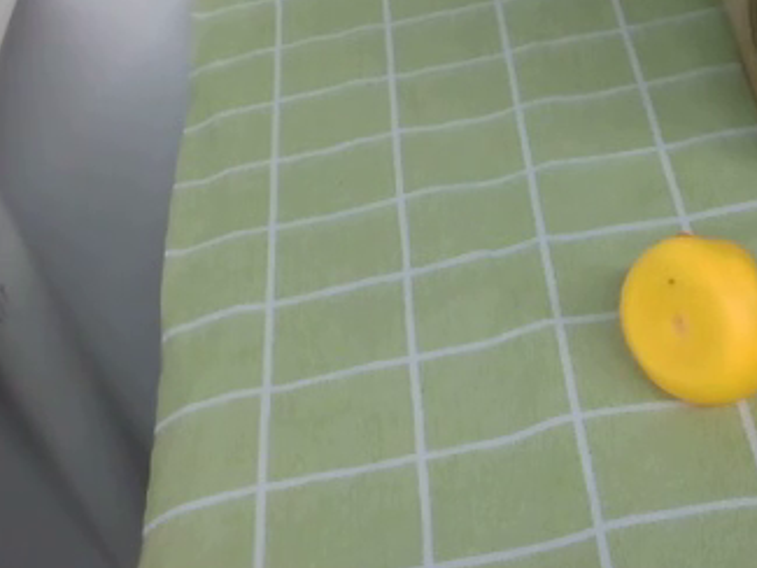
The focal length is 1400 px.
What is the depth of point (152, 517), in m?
0.44
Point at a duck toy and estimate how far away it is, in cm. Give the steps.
Location: (702, 320)
Edge pixels: (698, 238), (698, 403)
Size in pixels = 403 - 238 = 165 px
Real size ~ 4.9 cm
Distance from the camera = focal length * real size / size in pixels = 1400 * 4.9 / 165 = 41.6 cm
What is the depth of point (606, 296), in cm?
47.5
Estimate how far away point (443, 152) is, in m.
0.56
